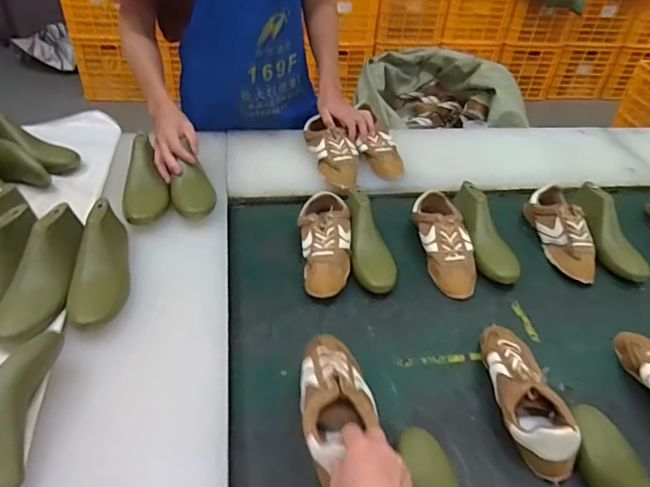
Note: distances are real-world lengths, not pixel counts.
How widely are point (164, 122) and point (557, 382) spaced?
0.860m

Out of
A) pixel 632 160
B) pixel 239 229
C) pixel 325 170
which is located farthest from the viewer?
pixel 632 160

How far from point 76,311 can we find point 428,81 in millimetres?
1531

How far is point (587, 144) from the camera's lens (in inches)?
49.46

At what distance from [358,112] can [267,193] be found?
0.936 feet

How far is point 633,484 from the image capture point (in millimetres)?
579

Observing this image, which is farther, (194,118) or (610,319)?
(194,118)

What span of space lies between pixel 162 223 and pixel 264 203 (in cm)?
21.6

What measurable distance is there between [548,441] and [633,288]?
48.6 cm

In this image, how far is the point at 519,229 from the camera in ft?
3.456

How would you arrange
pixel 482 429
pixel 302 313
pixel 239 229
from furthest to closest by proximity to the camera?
pixel 239 229 > pixel 302 313 > pixel 482 429

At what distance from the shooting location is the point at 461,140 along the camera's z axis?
1.273 m

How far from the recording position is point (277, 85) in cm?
114.2

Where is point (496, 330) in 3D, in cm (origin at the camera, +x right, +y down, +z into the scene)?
(27.7, 14.0, 79.9)

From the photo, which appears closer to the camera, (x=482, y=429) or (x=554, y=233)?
(x=482, y=429)

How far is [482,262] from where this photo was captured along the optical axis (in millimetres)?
933

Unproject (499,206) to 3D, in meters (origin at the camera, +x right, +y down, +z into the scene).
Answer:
(0.397, -0.085, 1.126)

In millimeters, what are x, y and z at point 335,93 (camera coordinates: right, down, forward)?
(25, -359, 1180)

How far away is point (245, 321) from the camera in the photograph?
31.64 inches

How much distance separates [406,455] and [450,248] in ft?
1.369

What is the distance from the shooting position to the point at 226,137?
1.180 m

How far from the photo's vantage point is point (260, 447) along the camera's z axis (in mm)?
654

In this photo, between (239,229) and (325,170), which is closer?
(239,229)
